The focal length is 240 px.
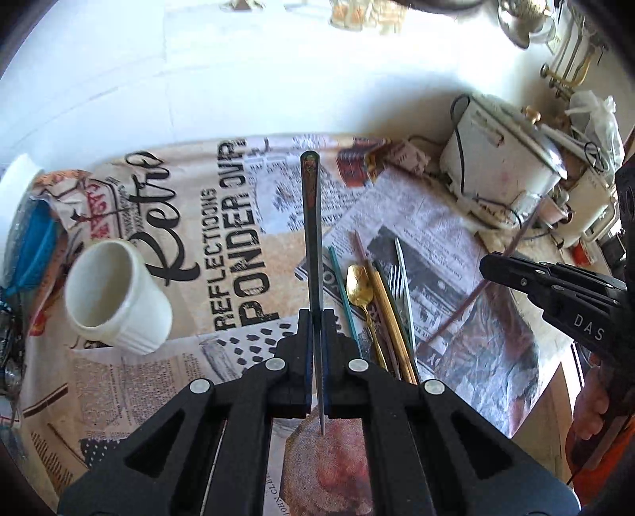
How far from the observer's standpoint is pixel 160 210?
0.959 ft

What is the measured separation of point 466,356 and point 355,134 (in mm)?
409

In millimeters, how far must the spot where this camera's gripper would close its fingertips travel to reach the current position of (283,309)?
134

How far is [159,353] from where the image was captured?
20.0 cm

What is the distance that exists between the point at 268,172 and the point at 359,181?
6.07 inches

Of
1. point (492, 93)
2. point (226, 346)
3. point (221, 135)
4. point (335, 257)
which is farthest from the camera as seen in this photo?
point (492, 93)

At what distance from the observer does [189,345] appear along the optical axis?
214 mm

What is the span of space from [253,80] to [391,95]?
0.784 ft

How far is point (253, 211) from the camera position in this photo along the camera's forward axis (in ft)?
1.054

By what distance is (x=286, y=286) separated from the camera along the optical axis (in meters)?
0.272

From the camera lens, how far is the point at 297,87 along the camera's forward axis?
0.987 ft

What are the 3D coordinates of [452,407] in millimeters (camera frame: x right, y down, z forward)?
(40, 45, 54)

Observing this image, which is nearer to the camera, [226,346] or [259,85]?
[226,346]

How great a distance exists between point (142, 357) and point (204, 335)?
78 millimetres

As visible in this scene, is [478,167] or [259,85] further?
[478,167]

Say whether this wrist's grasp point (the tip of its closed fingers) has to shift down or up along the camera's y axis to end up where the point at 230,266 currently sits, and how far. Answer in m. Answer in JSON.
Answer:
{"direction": "up", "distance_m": 0.022}

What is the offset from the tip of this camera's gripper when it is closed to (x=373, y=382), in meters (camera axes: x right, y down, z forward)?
(0.018, 0.006, -0.060)

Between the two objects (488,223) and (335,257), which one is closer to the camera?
(335,257)

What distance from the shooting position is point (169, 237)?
27.4 cm

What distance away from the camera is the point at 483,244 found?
367mm

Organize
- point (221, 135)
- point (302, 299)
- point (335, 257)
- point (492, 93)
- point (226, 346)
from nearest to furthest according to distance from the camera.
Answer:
point (226, 346), point (302, 299), point (335, 257), point (221, 135), point (492, 93)

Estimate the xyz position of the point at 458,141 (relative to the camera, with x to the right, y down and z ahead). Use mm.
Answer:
(229, -186, 320)

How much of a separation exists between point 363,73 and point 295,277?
33.0cm

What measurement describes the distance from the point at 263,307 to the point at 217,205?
0.528 ft

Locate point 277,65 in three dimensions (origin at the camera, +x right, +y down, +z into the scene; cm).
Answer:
(-5.6, -26.3, 26.1)

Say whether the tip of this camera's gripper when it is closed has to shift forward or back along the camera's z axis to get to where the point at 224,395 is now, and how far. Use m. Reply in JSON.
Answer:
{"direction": "back", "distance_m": 0.064}

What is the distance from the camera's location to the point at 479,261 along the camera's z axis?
354 mm
